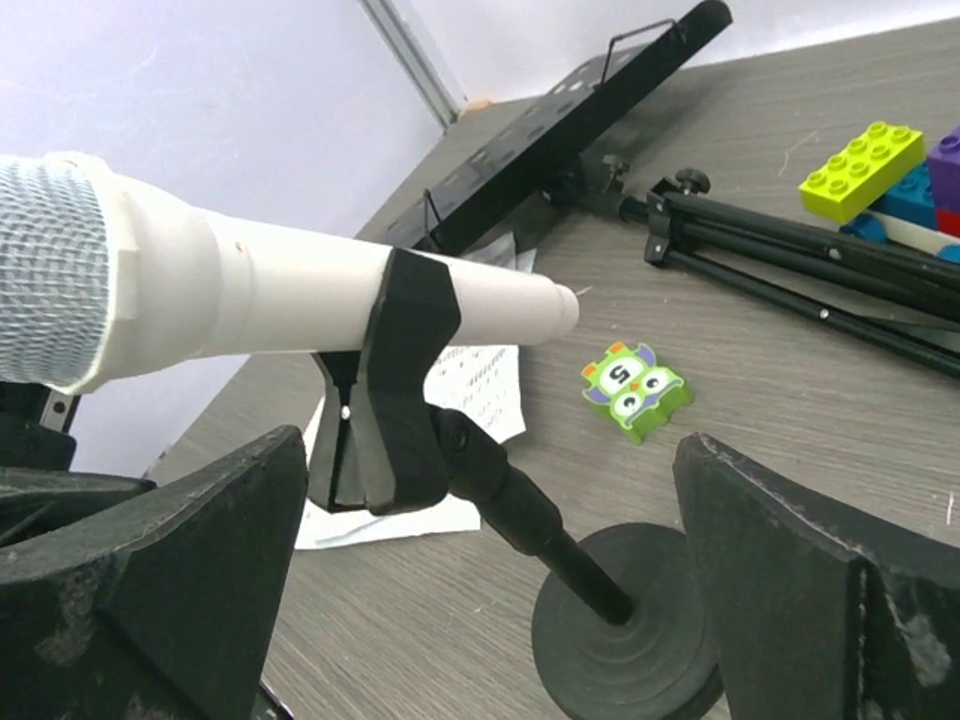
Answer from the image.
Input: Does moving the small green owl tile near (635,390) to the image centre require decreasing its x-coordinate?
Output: yes
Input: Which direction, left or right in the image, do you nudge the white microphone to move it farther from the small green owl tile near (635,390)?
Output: left
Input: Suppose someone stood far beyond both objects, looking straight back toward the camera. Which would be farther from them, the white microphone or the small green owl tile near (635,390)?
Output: the white microphone
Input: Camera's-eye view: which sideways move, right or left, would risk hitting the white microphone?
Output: left
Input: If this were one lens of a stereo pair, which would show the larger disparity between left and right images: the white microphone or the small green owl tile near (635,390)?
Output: the white microphone
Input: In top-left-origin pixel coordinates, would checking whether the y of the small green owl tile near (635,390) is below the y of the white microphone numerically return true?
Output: no
